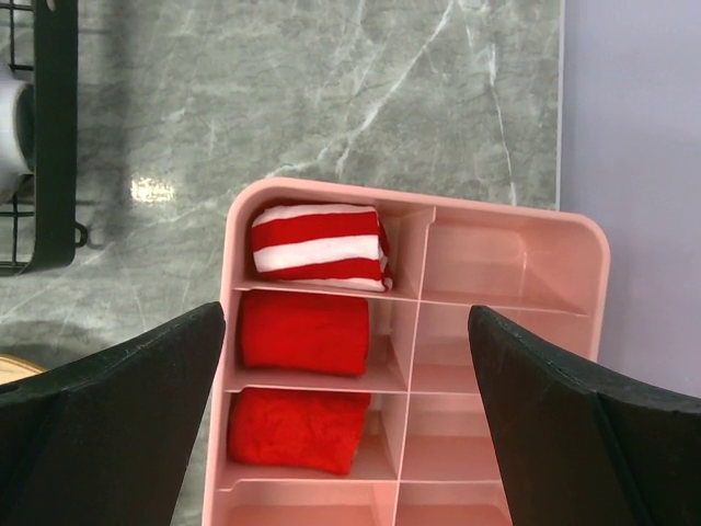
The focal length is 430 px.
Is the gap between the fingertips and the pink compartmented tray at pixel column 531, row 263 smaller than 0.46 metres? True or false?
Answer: True
